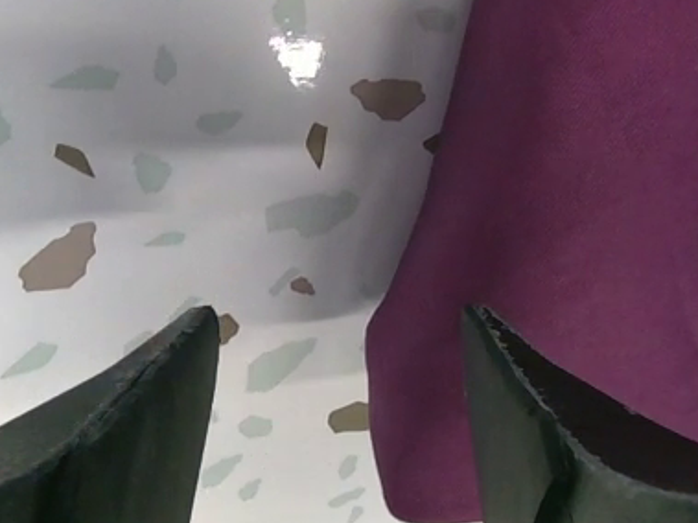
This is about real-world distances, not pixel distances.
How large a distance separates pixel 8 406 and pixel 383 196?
4.40 inches

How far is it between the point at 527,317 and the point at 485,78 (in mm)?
59

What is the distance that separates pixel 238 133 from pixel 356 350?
0.09m

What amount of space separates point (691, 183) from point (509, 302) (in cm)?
5.9

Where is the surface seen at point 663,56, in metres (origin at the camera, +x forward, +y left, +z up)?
(0.157, -0.072, 0.047)

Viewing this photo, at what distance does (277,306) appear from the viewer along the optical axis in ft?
0.67

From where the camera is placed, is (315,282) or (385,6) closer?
(385,6)

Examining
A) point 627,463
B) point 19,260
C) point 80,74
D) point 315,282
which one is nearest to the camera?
point 627,463

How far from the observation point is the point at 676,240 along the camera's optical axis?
0.19 m

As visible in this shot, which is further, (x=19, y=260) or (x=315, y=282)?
(x=315, y=282)

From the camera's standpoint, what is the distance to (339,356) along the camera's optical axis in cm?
22.5

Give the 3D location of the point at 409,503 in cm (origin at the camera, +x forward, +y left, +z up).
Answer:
(18.6, -1.6, -6.1)

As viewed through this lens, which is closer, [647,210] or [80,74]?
[80,74]

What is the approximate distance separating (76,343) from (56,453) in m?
0.11

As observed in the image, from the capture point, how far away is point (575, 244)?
0.17 metres

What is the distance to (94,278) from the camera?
0.18m

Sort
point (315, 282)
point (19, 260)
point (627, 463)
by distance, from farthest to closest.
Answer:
point (315, 282) > point (19, 260) > point (627, 463)

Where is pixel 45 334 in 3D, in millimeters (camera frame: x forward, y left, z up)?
(183, 75, -18)

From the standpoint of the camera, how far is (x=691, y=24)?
15.6cm

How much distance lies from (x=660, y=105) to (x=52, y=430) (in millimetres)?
144

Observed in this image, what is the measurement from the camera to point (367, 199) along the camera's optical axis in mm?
195

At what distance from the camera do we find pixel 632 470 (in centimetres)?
7.0

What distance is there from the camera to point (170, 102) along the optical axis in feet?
0.53
